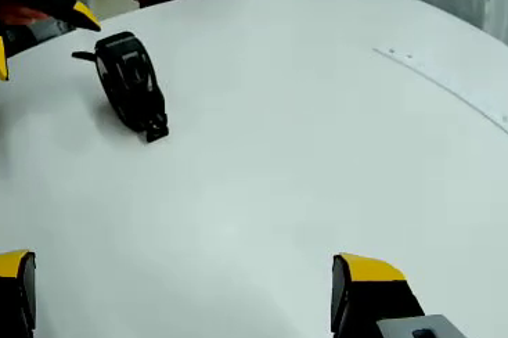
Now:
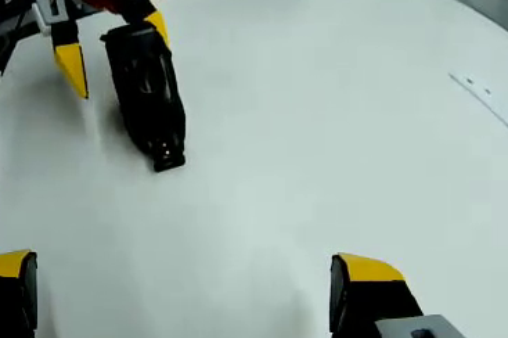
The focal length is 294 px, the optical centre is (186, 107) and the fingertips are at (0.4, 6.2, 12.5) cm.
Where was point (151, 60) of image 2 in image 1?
[136, 58]
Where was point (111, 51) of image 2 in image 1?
[102, 57]
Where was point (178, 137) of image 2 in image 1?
[161, 116]
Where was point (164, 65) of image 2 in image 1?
[146, 61]
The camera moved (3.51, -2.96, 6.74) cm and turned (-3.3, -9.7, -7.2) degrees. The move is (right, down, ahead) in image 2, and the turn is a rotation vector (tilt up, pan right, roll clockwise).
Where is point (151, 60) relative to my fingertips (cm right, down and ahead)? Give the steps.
Same point in image 1: (136, 58)
Lens distortion: small
Corrected for the turn = (136, 58) rotated by (3.3, 9.7, 7.2) degrees = (193, 38)
Parallax in x = 193 - 151 = 42 px
Pixels from centre = 193 - 186 = 7 px
Depth = (focal length * move right - pixels from centre * move ahead) / parallax = (294 * 3.51 - 7 * 6.74) / 42 = (1031.94 - 47.18) / 42 = 984.76 / 42 = 23.4 cm
Right of the camera = (x - centre x) * depth / focal length = (151 - 186) * 23.4 / 294 = -2.8 cm
Down from the camera = (y - centre y) * depth / focal length = (60 - 107) * 23.4 / 294 = -3.7 cm
From the fingertips = (right, down, depth) - fingertips = (-2.8, -3.7, 23.4) - (0.4, 6.2, 12.5) = (-3.2, -9.9, 10.9) cm
Between the fingers? no
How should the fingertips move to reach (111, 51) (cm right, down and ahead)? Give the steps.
Same point in image 1: (102, 57)
Lens distortion: small
Corrected for the turn = (102, 57) rotated by (3.3, 9.7, 7.2) degrees = (161, 34)
Parallax in x = 161 - 111 = 50 px
Pixels from centre = 161 - 186 = -25 px
Depth = (focal length * move right - pixels from centre * move ahead) / parallax = (294 * 3.51 - (-25) * 6.74) / 50 = (1031.94 - (-168.5)) / 50 = 1200.44 / 50 = 24.0 cm
Right of the camera: about -6.4 cm
Down from the camera: about -4.7 cm
From the fingertips = (right, down, depth) - fingertips = (-6.4, -4.7, 24.0) - (0.4, 6.2, 12.5) = (-6.8, -10.9, 11.5) cm
Between the fingers? no
